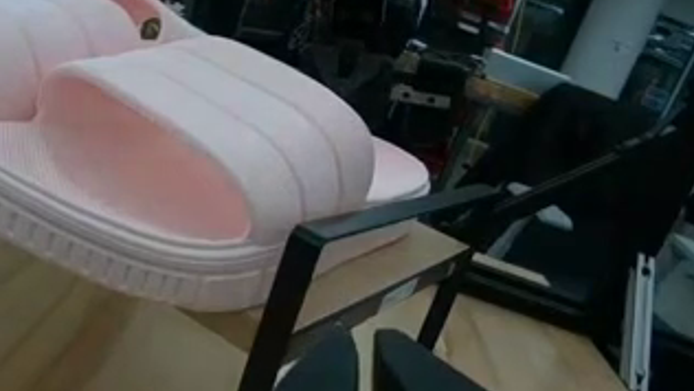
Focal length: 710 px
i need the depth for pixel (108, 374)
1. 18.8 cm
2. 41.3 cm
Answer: 2
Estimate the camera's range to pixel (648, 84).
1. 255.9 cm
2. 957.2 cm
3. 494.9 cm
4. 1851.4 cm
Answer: 3
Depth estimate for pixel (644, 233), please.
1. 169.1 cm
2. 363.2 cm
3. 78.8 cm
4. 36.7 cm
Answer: 3
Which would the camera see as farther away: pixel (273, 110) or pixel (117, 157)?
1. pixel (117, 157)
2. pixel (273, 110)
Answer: 2
